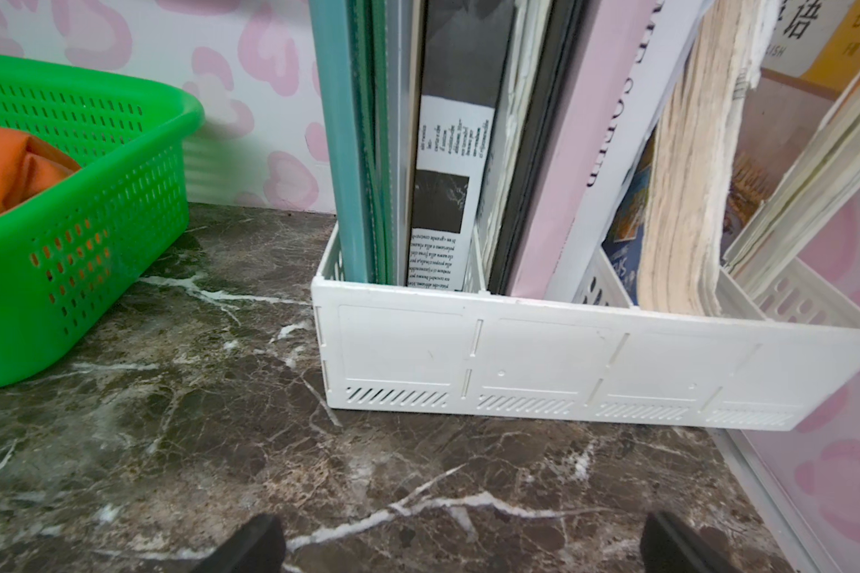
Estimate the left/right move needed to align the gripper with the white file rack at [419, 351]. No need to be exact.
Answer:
23 mm left
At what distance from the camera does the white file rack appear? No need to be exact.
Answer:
203 mm
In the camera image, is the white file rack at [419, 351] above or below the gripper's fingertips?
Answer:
above
